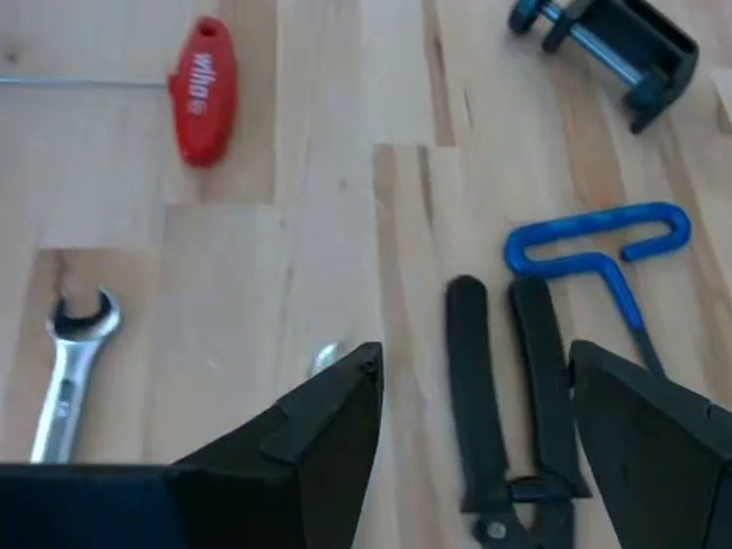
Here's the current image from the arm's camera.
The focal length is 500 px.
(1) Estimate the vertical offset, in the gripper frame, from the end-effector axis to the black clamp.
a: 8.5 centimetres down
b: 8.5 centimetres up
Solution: b
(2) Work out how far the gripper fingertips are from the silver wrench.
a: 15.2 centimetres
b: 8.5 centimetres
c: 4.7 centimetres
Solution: a
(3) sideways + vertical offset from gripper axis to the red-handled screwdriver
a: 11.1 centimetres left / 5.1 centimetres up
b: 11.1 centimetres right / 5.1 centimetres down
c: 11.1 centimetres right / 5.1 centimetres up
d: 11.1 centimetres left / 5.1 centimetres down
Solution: a
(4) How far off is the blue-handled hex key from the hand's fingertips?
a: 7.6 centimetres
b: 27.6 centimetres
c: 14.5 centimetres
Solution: c
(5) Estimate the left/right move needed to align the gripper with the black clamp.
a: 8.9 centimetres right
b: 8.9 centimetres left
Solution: a
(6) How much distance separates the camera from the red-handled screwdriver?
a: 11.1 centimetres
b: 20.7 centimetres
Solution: b
